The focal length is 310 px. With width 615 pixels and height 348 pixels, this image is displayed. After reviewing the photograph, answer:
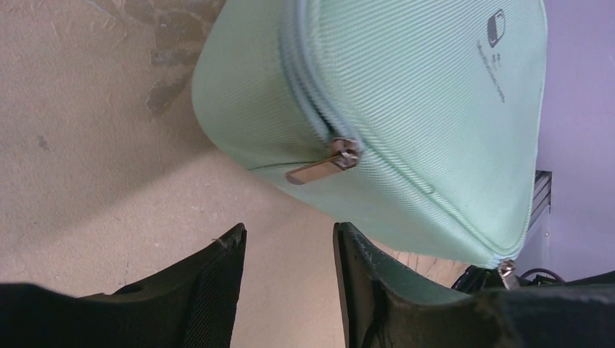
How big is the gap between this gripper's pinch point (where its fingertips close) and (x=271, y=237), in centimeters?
10.4

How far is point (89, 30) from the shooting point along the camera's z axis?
0.158 meters

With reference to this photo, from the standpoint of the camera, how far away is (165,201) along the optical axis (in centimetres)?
19.5

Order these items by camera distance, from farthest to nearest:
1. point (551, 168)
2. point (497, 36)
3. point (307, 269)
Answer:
1. point (551, 168)
2. point (307, 269)
3. point (497, 36)

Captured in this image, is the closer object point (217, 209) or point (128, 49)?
point (128, 49)

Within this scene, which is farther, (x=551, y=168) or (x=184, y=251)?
(x=551, y=168)

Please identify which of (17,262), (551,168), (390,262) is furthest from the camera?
(551,168)

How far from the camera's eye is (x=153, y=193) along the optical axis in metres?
0.189

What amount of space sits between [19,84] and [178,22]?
0.084m

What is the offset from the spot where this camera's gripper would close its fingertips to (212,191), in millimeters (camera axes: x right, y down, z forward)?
(-60, -15, 64)

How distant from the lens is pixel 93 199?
0.561ft

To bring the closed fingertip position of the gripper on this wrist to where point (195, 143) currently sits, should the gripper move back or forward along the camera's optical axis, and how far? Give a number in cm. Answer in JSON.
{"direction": "forward", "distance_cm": 5.1}

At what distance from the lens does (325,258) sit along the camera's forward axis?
0.287 m

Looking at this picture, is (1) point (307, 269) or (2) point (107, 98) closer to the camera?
(2) point (107, 98)

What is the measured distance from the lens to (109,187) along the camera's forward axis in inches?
6.88

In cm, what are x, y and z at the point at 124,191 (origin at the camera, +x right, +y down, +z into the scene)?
(-10.9, 0.9, 18.0)

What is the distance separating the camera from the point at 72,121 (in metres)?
0.160

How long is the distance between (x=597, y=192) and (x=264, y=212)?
0.662 metres

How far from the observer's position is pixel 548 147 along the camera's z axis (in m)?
0.605

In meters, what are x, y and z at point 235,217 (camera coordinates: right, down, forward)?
(-0.056, 0.029, 0.225)

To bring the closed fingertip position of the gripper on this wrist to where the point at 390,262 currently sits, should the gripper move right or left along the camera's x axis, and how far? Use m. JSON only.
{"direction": "right", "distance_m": 0.032}

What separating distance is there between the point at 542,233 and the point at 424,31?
0.696 m

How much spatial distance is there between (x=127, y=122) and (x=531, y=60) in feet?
0.975

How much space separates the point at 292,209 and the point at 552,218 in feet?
2.209

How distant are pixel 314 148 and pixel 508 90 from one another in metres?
0.171

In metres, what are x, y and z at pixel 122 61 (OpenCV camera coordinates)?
(-0.104, -0.063, 0.168)

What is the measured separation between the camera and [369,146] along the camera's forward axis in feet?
0.441
